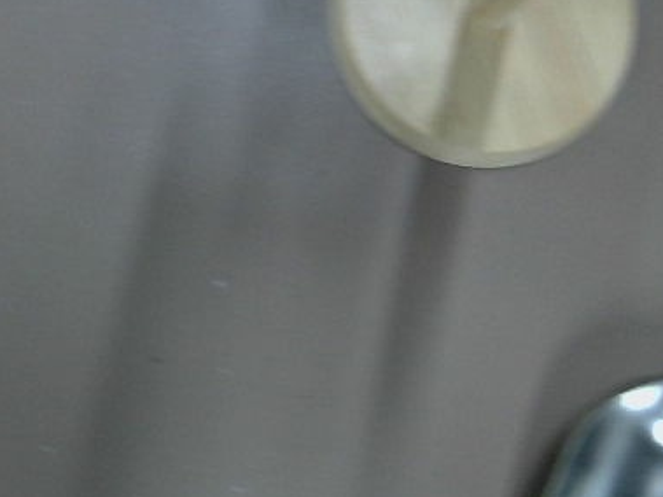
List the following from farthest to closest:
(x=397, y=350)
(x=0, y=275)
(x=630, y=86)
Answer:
(x=630, y=86) → (x=397, y=350) → (x=0, y=275)

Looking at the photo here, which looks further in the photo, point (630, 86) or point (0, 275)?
point (630, 86)

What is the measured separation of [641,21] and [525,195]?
0.110 metres

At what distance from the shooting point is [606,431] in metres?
0.370

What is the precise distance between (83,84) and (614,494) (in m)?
0.298

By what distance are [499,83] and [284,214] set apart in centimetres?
12.0

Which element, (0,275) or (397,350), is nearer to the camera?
(0,275)

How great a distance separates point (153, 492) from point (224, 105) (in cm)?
17.8

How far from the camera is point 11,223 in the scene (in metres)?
0.354

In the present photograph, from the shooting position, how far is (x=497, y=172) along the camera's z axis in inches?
15.59

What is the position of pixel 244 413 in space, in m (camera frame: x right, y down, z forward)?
(-0.039, 0.074, 0.362)

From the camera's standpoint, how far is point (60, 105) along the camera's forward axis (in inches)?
14.34

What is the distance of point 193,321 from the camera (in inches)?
14.28

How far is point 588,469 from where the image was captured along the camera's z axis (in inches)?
14.40

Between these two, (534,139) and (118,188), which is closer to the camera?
(118,188)

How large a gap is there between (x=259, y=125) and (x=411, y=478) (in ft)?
0.580

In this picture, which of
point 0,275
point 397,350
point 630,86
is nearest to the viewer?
point 0,275

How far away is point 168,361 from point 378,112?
153 mm

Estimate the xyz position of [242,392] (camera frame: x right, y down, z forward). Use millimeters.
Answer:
(-40, 65, 363)

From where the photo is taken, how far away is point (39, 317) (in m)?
0.351

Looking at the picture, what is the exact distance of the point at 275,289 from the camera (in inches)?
14.60

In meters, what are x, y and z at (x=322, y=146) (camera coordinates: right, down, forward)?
(-0.004, -0.048, 0.383)

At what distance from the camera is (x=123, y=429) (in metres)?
0.352
